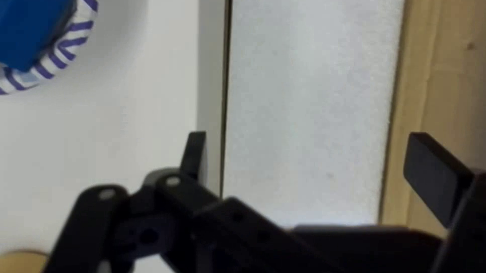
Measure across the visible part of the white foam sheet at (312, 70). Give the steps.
Actual span ≈ 13.3 cm
Endpoints: (230, 66), (394, 75)
Apparent span = √((394 − 230)² + (75 − 66)²) = 164 px
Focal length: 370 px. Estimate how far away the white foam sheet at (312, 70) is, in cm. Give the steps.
Depth = focal length × actual span / apparent span = 370 × 13.3 / 164 = 30.0 cm
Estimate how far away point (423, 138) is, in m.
0.151
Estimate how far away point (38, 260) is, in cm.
30.0
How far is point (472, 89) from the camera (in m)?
0.291
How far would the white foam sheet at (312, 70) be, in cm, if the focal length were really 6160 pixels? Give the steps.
Depth = focal length × actual span / apparent span = 6160 × 13.3 / 164 = 499.6 cm
